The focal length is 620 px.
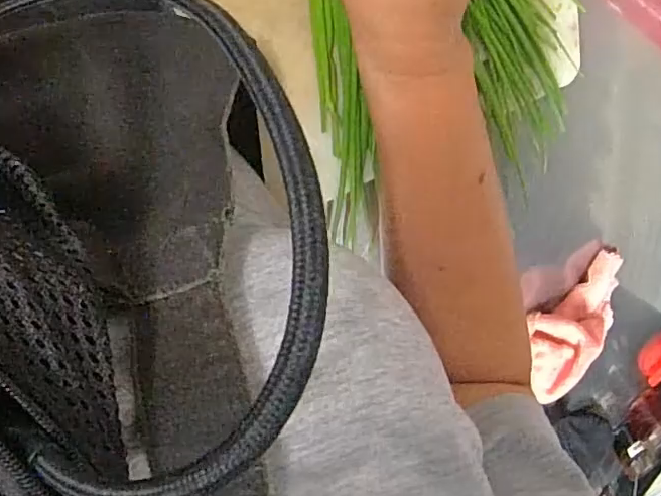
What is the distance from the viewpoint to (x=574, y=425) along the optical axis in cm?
76.9

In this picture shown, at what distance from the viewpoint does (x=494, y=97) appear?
0.358 meters

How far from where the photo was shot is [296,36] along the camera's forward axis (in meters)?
0.286

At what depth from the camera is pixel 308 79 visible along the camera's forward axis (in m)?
0.302

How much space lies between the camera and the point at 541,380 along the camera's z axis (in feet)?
1.896

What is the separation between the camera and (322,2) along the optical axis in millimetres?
274

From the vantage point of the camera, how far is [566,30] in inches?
13.73

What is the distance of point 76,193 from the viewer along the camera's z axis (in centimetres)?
20.2

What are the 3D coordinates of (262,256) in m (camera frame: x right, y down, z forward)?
(-0.020, 0.003, 0.184)

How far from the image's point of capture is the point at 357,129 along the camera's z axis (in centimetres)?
32.3

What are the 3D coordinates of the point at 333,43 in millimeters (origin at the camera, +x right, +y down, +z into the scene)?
(6, -97, 291)

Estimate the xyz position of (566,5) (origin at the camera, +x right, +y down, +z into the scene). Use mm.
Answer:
(154, -142, 341)
